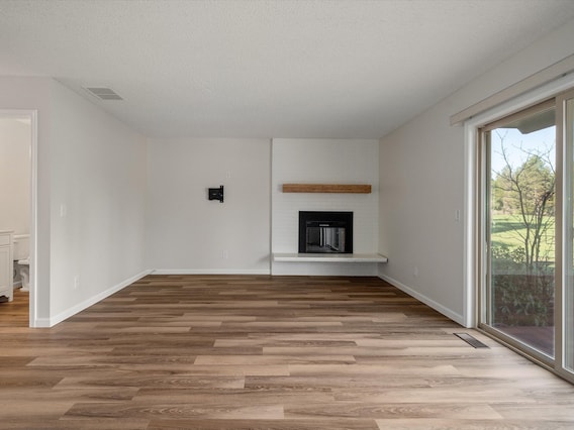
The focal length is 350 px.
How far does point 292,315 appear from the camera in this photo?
375 cm

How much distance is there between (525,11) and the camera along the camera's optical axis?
2186 millimetres

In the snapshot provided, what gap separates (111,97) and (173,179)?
2372mm

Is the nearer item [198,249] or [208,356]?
[208,356]

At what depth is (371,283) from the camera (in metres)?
5.51

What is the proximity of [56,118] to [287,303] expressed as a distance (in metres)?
3.15

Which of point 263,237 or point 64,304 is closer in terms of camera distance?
point 64,304

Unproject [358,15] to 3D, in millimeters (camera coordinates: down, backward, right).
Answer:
(-1252, -2218, 444)

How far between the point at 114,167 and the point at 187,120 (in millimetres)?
1174

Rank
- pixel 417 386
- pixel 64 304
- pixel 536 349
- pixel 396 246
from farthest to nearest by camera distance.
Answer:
pixel 396 246
pixel 64 304
pixel 536 349
pixel 417 386

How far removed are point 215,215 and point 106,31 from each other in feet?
12.8

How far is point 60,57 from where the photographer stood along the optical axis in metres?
2.78

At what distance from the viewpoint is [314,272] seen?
608 centimetres

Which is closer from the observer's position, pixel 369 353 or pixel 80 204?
pixel 369 353

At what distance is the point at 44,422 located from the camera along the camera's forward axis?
1.77 meters

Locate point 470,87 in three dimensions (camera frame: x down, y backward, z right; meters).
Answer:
(-1.20, -3.36, 1.72)

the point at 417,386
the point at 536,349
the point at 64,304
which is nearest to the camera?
the point at 417,386

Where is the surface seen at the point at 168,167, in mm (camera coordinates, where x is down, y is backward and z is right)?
(-835, -6032, -2069)

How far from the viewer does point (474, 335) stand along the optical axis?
3.19 m

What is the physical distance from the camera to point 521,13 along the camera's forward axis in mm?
2207

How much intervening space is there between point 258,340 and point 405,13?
263cm

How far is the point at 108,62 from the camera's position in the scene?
2.87m

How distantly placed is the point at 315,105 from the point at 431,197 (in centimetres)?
173
